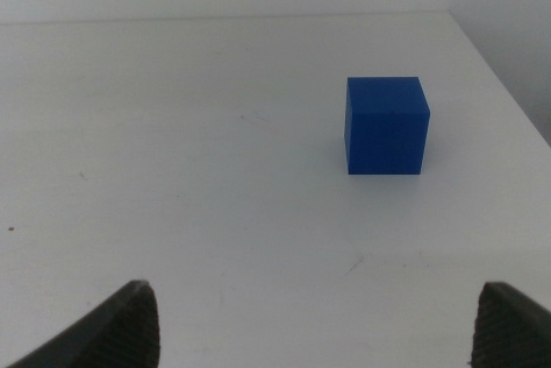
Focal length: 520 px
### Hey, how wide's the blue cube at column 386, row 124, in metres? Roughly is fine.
0.05 metres

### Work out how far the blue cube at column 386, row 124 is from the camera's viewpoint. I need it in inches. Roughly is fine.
14 inches

